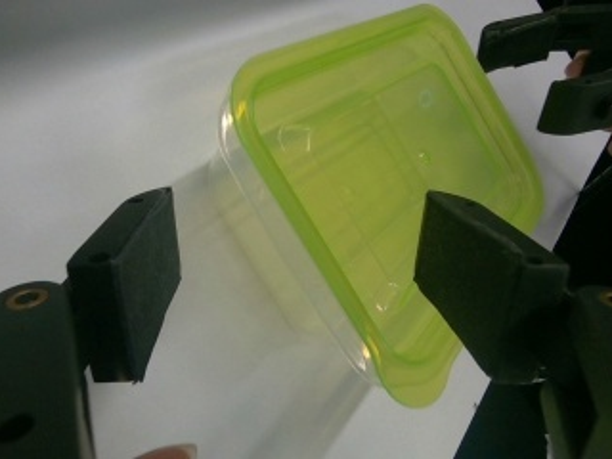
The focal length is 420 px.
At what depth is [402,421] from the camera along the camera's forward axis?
18.2 centimetres

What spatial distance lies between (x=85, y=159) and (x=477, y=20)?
330 millimetres

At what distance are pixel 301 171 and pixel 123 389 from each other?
0.364ft

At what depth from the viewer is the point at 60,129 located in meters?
0.125

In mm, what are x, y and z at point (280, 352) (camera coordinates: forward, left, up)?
(153, 10, -46)

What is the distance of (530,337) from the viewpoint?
0.074 m

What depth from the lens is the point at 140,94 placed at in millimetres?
146

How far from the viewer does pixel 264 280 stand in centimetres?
15.8

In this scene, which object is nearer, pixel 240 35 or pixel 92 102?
pixel 92 102

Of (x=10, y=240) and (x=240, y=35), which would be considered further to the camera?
(x=240, y=35)

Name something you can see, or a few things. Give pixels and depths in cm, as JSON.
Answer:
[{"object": "box", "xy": [383, 173], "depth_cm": 21.1}]

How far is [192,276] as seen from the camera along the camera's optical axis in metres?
0.140

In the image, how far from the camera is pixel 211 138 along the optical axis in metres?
0.160

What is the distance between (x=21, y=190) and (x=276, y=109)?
0.344 ft

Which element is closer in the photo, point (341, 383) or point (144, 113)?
point (144, 113)

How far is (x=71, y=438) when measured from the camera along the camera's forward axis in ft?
0.140

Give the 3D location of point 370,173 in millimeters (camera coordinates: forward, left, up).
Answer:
(206, -31, 28)

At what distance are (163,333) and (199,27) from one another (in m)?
0.127
